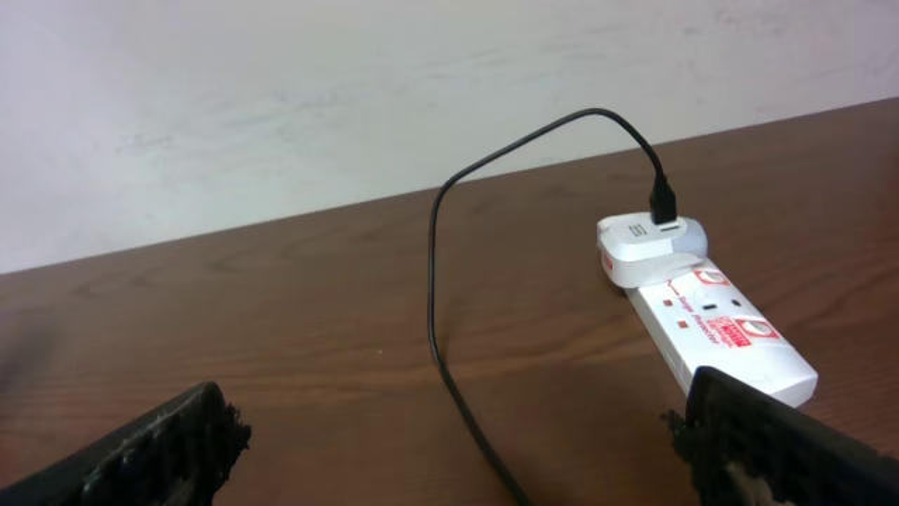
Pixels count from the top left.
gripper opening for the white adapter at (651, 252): 7.1 centimetres
